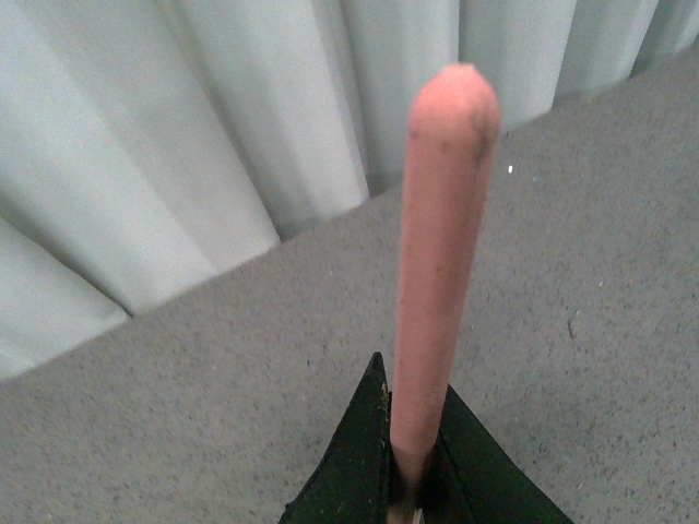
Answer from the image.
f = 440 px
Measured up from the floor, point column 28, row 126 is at 8 in.
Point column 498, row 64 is 2 in above the floor.
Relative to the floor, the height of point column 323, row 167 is 2 in.
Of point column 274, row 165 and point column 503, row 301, point column 274, row 165 is higher.
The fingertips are 10 in off the floor.
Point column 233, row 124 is 5 in above the floor.
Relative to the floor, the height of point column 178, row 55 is 8 in.
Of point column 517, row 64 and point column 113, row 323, point column 113, row 323 is lower.
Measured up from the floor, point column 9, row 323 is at 3 in.
